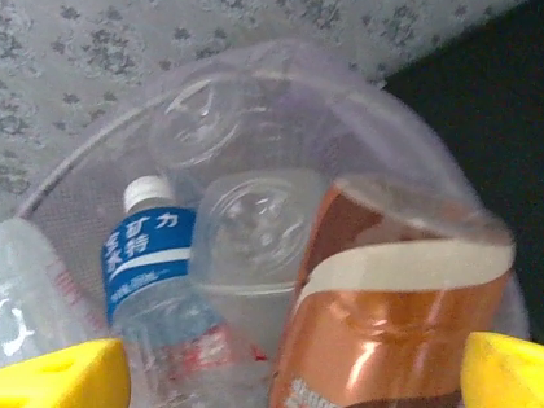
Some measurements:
What's the distance from my viewpoint to the blue-labelled bottle at (150,260)?
24.4cm
Check whether the distance from the camera to the brown bottle at (393,377) exceeds 9cm.
yes
Point (5,267) and point (112,227): which is further from the camera?
point (112,227)
Is point (386,260) out past 23cm from the camera?
no
Is the separation between point (332,341) and the camera under 6.1cm?
no
I'd like the distance from the camera to point (323,362).
13.9cm
Check whether the distance from the camera to point (492,281) is below 27cm.
yes
